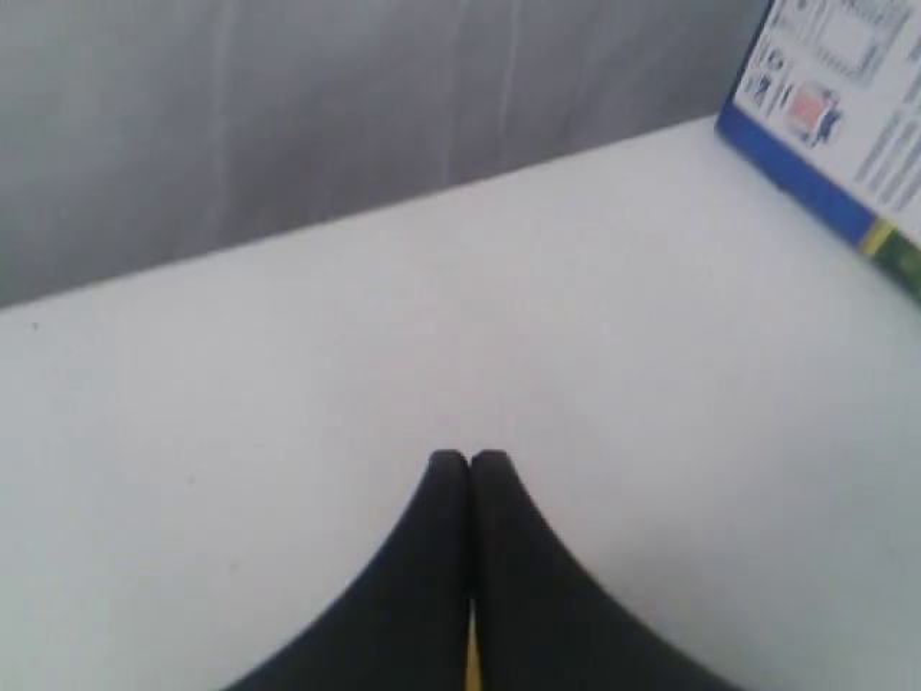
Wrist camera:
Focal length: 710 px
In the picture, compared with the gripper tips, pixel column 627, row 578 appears lower.
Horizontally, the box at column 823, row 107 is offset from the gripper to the right.
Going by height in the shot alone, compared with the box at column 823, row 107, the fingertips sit lower.
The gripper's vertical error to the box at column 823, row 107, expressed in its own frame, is 5 centimetres up.
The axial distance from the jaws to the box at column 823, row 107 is 21 centimetres.
